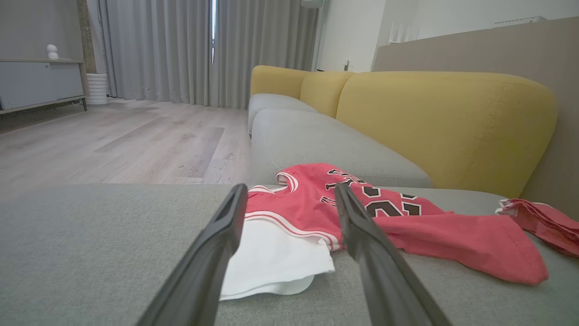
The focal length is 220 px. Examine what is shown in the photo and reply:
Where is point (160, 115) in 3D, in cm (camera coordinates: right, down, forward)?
(-144.5, -65.9, 244.8)

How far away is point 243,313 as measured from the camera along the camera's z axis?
0.185 m

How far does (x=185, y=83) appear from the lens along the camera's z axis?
3.217m

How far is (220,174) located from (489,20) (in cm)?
167.6

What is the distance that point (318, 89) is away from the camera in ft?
6.637

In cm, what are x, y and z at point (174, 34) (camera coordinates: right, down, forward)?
(-158.0, -192.3, 296.2)

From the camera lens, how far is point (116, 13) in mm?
2734

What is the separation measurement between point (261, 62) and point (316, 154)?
3091mm

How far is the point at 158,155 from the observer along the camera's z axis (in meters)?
1.427

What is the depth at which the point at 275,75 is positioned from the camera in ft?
8.576

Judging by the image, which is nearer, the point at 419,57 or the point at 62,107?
the point at 419,57

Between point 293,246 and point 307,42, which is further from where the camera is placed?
point 307,42

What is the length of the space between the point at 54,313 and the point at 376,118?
1.235 meters

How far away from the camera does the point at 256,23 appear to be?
3080mm

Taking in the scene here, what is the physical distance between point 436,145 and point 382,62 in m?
1.177

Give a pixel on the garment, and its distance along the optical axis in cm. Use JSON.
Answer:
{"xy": [407, 231], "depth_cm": 26.8}

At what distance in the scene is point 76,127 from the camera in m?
1.714

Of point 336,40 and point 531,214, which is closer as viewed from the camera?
point 531,214
